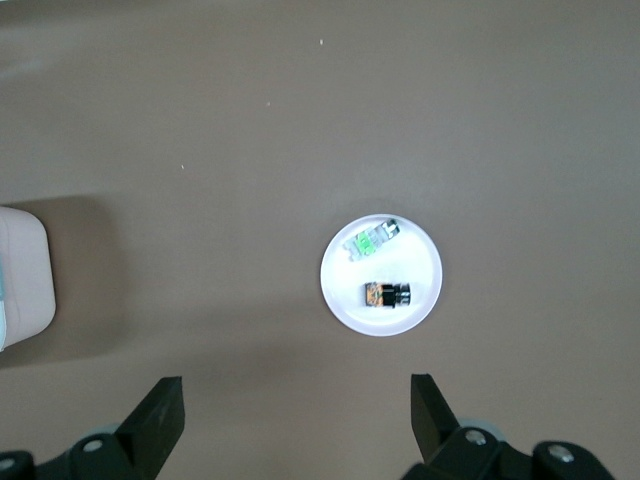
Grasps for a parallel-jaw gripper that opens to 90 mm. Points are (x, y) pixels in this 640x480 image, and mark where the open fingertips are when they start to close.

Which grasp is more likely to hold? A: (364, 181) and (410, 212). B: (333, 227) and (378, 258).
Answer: B

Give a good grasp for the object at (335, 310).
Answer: [[365, 263], [369, 210]]

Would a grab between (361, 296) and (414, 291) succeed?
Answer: Yes

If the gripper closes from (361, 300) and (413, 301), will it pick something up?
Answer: Yes

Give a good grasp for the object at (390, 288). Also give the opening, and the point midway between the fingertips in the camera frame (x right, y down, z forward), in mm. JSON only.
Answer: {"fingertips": [[387, 312], [388, 276]], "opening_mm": 56, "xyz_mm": [102, 81, 599]}

